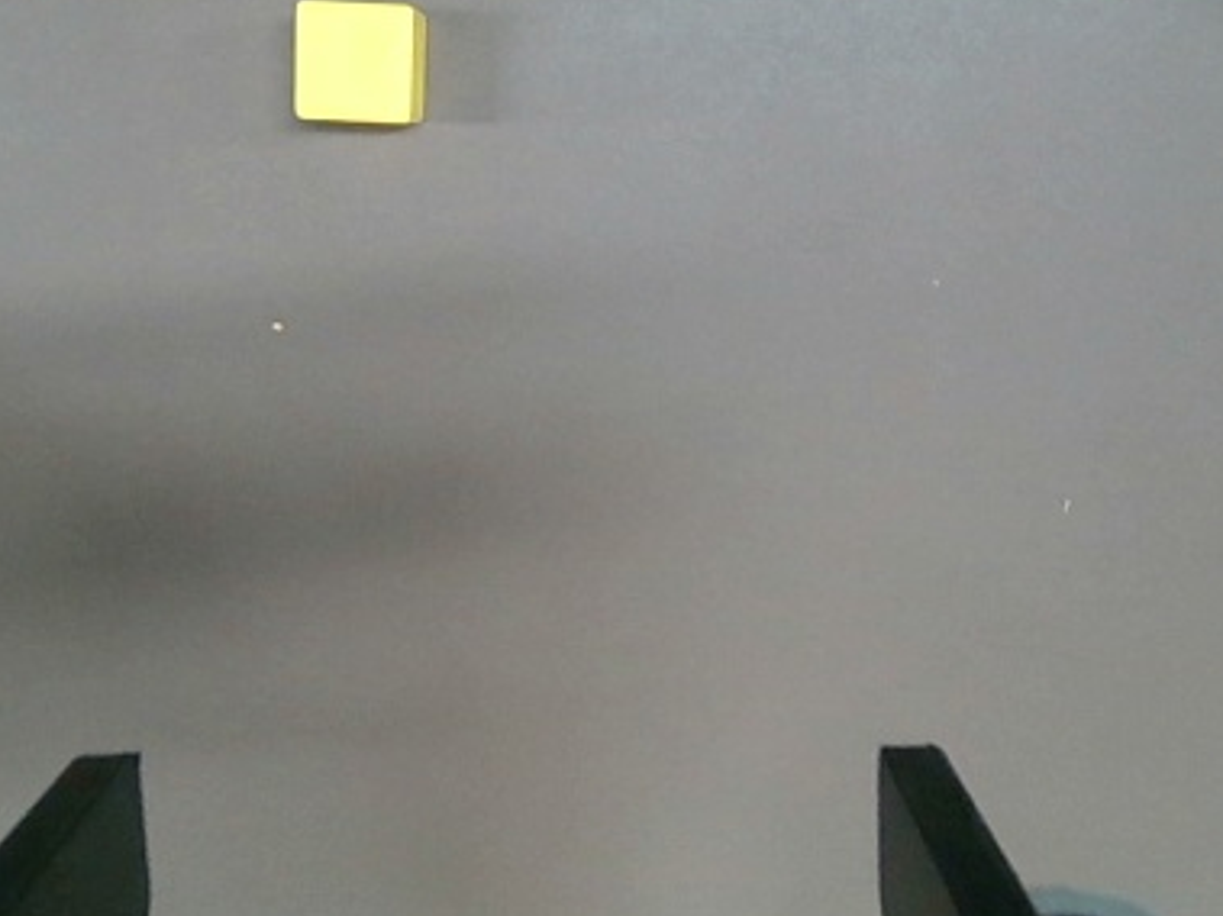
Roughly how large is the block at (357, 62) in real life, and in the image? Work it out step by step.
Real span ≈ 5.6 cm
Opposite edges: (292, 62), (427, 62)
Span in the image = 427 − 292 = 135 px
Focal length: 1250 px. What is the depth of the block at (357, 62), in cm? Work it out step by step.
Distance = focal length × real span ÷ span in the image = 1250 × 5.6 ÷ 135 = 51.9 cm
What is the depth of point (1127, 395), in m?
0.594
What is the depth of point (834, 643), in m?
0.616
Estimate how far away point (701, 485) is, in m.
0.604
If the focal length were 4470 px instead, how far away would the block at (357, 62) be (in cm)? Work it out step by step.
Distance = focal length × real span ÷ span in the image = 4470 × 5.6 ÷ 135 = 185.4 cm
